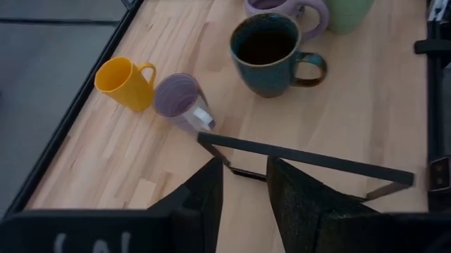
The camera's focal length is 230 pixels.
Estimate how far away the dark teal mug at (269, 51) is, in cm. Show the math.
Actual size ≈ 12.9 cm
Endpoints: (245, 19), (296, 86)
Size in the image = √((296 − 245)² + (86 − 19)²) = 84 px
Distance from the camera = focal length × actual size / size in the image = 230 × 12.9 / 84 = 35.3 cm
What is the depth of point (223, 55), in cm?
53.2
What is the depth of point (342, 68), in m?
0.396
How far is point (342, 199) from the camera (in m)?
0.066
